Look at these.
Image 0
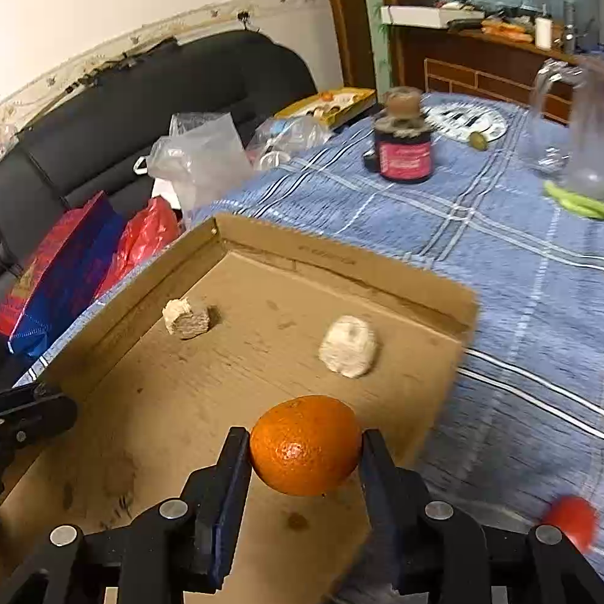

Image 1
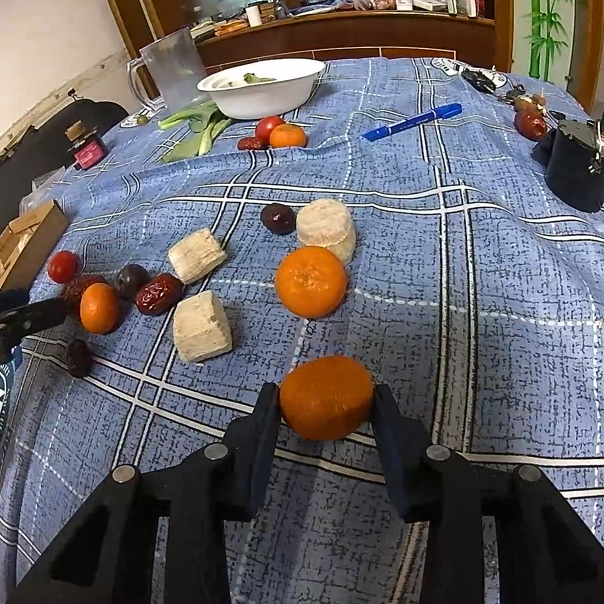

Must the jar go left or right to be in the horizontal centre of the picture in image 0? left
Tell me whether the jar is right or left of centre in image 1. left
